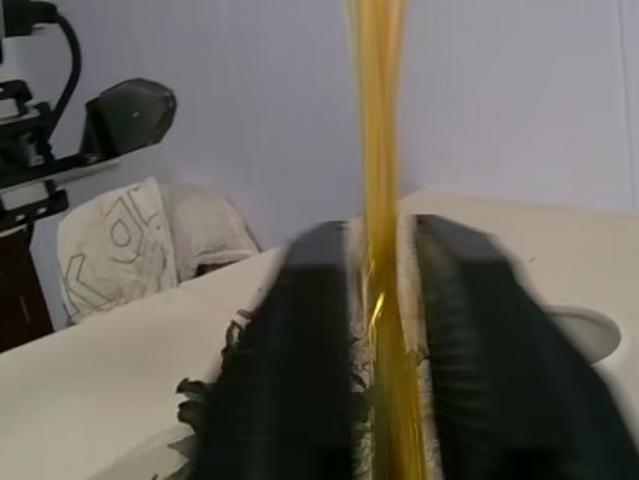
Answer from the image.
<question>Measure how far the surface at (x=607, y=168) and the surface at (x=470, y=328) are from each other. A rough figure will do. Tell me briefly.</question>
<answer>Around 742 millimeters, point to point.</answer>
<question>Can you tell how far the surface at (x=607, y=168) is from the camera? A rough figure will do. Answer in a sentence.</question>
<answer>It's roughly 741 millimeters from the lens.</answer>
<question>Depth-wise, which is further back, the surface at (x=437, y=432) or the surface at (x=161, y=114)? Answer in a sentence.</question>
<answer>It's the surface at (x=161, y=114).</answer>
